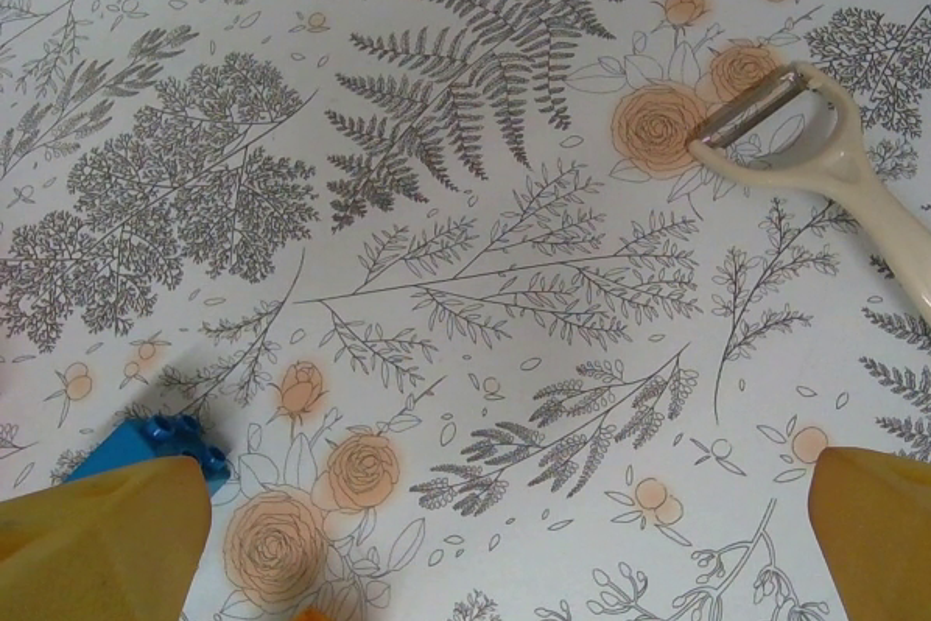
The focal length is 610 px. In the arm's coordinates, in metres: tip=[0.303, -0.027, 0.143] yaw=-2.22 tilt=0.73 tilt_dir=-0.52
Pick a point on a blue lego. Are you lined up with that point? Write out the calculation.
Blue lego: at (148, 438)
Spot straight below the gripper: (551, 454)
Offset right in the picture ≈ -0.134 m
Offset up in the picture ≈ 0.008 m
Picture right, in the arm's axes = (cos(yaw), sin(yaw)) = (cos(-2.22), sin(-2.22)) = (-0.605, -0.797)
Picture up, in the arm's axes = (-sin(yaw), cos(yaw)) = (0.797, -0.605)
Move = offset right × picture right + offset up × picture up = -0.134 × (-0.605, -0.797) + 0.008 × (0.797, -0.605) = (0.087, 0.102) m
Goal = tip + move = (0.303, -0.027) + (0.087, 0.102) = (0.390, 0.075) m
Length of the move = √(0.087² + 0.102²) = 0.134 m
Lined up (within 0.02 m)? 0.134 ≥ 0.02, so no
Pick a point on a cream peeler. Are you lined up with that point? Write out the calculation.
Cream peeler: at (841, 178)
Spot straight below the gripper: (551, 454)
Offset right in the picture ≈ 0.107 m
Offset up in the picture ≈ 0.091 m
Picture right, in the arm's axes = (cos(yaw), sin(yaw)) = (cos(-2.22), sin(-2.22)) = (-0.605, -0.797)
Picture up, in the arm's axes = (-sin(yaw), cos(yaw)) = (0.797, -0.605)
Move = offset right × picture right + offset up × picture up = 0.107 × (-0.605, -0.797) + 0.091 × (0.797, -0.605) = (0.008, -0.140) m
Goal = tip + move = (0.303, -0.027) + (0.008, -0.140) = (0.311, -0.167) m
Length of the move = √(0.008² + (-0.140)²) = 0.140 m
Lined up (within 0.02 m)? 0.140 ≥ 0.02, so no
